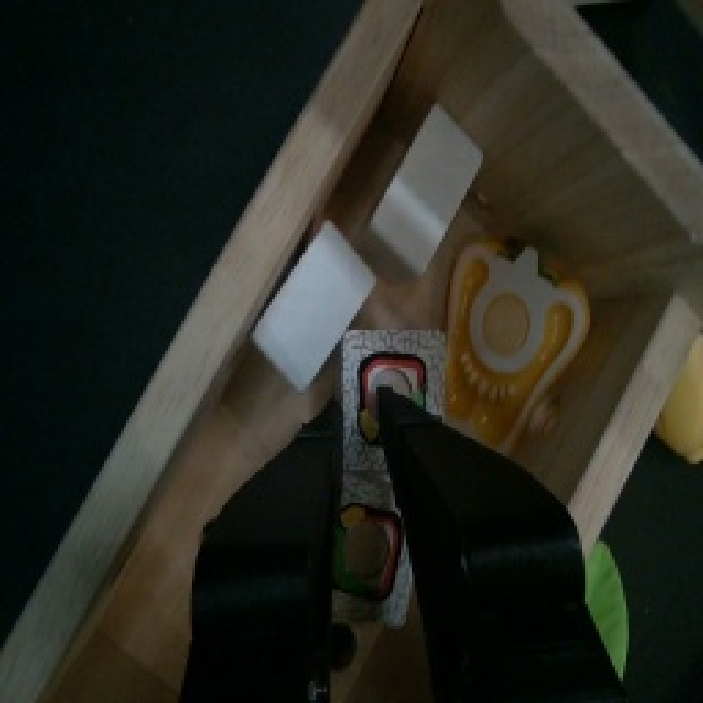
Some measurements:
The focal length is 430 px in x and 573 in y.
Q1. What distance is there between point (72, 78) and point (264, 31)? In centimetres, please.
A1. Close to 6.7 centimetres.

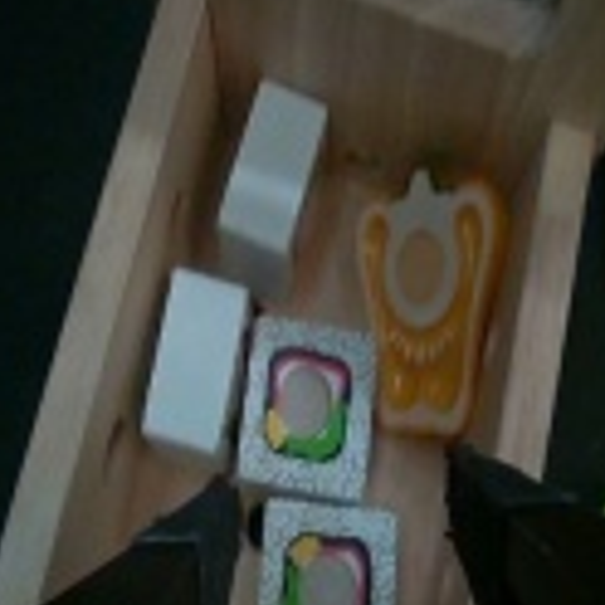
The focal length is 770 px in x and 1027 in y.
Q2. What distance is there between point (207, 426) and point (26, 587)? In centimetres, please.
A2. Close to 5.6 centimetres.

